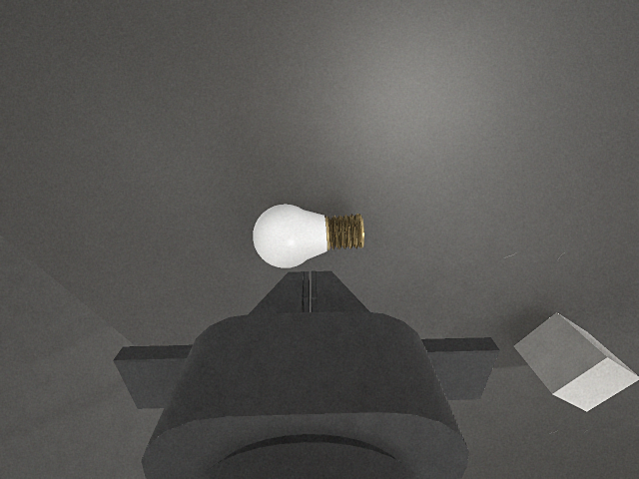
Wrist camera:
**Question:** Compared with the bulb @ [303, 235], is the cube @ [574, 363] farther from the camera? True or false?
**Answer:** True.

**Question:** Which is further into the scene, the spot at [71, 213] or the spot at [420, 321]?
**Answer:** The spot at [420, 321].

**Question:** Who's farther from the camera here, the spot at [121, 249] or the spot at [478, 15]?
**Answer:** The spot at [121, 249].

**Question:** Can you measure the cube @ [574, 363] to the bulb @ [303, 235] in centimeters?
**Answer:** About 17.6 cm.

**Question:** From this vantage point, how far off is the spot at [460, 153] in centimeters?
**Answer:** About 13.8 cm.

